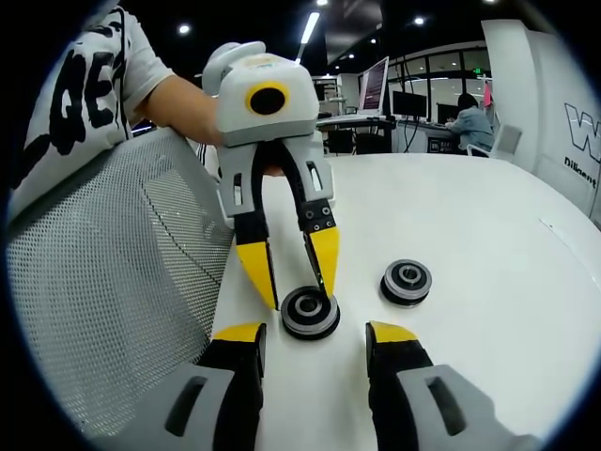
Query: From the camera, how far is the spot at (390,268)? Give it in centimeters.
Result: 16.1 cm
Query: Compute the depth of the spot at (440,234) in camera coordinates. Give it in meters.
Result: 0.215 m
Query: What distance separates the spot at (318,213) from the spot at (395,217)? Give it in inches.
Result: 6.4 in
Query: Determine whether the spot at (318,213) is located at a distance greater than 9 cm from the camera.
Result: yes
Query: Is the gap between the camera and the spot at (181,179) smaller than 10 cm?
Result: no
